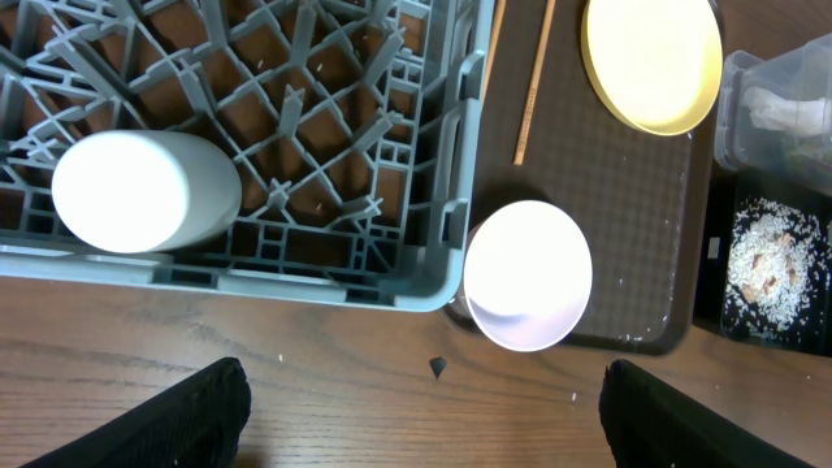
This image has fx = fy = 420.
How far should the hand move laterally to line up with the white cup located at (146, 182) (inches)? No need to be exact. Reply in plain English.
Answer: With respect to the gripper tips, the lateral displacement of the white cup located at (146, 182) is 5 inches to the left.
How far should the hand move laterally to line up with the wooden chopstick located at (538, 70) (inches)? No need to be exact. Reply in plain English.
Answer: With respect to the gripper tips, the lateral displacement of the wooden chopstick located at (538, 70) is 4 inches to the right.
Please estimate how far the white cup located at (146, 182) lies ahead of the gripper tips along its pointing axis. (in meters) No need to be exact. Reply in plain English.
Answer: Along the tool axis, the white cup located at (146, 182) sits beyond the tool tip by 0.11 meters.
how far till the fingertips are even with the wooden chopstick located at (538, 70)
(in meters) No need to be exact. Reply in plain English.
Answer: The fingertips would come level with the wooden chopstick located at (538, 70) after a forward move of 0.35 meters.
